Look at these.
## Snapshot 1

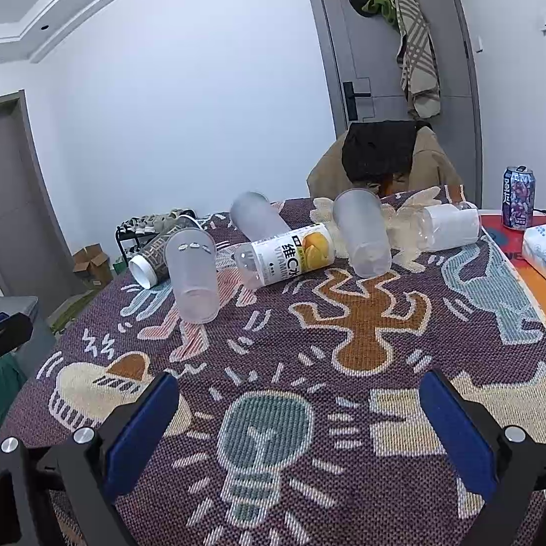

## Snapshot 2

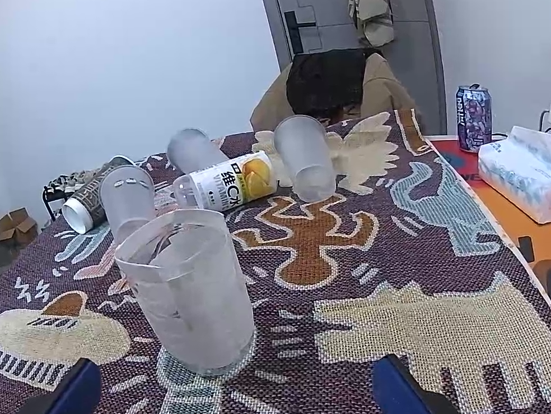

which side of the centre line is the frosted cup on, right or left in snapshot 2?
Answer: left
